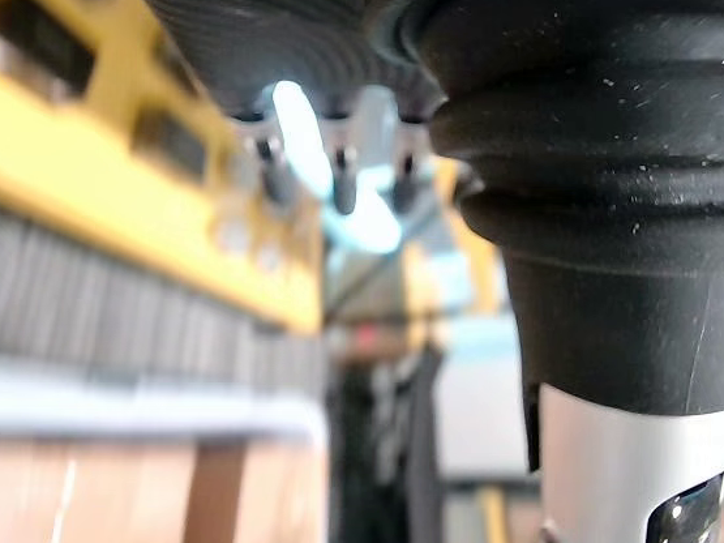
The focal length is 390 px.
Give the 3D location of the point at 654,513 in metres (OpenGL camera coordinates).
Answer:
(0.062, -0.051, -0.081)

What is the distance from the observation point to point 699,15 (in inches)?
1.71

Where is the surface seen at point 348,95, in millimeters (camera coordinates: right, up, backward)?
(-3, 46, -105)

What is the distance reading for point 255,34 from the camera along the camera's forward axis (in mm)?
83

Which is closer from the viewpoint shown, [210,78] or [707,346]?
[707,346]

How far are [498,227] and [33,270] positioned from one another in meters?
0.725

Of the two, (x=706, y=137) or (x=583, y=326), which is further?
(x=583, y=326)

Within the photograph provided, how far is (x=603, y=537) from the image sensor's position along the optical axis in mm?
88

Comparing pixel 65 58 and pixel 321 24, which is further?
pixel 65 58

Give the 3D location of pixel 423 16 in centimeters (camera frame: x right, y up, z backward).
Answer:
(1.0, 4.0, -6.4)

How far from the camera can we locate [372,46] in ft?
0.258

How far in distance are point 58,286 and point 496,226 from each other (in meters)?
0.735

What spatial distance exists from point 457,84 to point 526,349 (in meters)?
0.054

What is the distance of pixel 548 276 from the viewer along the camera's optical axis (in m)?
0.071

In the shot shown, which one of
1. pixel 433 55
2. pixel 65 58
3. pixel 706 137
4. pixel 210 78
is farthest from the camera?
pixel 65 58

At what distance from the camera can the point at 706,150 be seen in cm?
4.8

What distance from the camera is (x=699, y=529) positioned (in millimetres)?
81

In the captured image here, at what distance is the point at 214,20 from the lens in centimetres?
7.9

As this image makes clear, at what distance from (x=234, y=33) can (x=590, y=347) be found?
0.094 meters

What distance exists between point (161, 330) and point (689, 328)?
2.735ft

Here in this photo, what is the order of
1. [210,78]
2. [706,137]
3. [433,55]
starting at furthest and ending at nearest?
[210,78] → [433,55] → [706,137]

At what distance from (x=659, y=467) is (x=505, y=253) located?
0.052 m

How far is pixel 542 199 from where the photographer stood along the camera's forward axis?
6.3 cm
